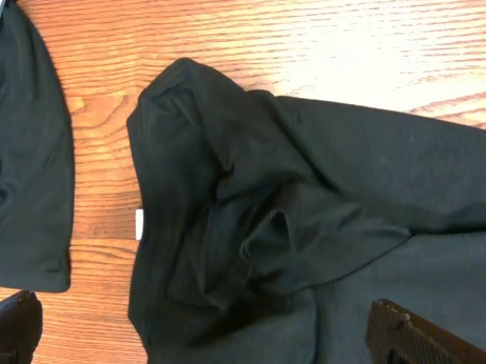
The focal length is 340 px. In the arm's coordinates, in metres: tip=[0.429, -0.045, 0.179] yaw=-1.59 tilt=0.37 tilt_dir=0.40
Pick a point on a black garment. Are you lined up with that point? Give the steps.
Black garment: at (328, 206)
Where the gripper would land: (240, 209)
Error right in the image ≈ 0.063 m
Error up in the image ≈ 0.003 m
Image right, in the arm's axes = (cos(yaw), sin(yaw)) = (cos(-1.59), sin(-1.59)) = (-0.019, -1.000)
Image up, in the arm's axes = (-sin(yaw), cos(yaw)) = (1.000, -0.019)
Move = error right · image right + error up · image up = 0.063 · (-0.019, -1.000) + 0.003 · (1.000, -0.019) = (0.002, -0.063) m
New position = tip + move = (0.429, -0.045) + (0.002, -0.063) = (0.431, -0.108) m
Length of the move = √(0.002² + (-0.063)²) = 0.063 m
Lined up (within 0.02 m)? 0.063 ≥ 0.02, so no
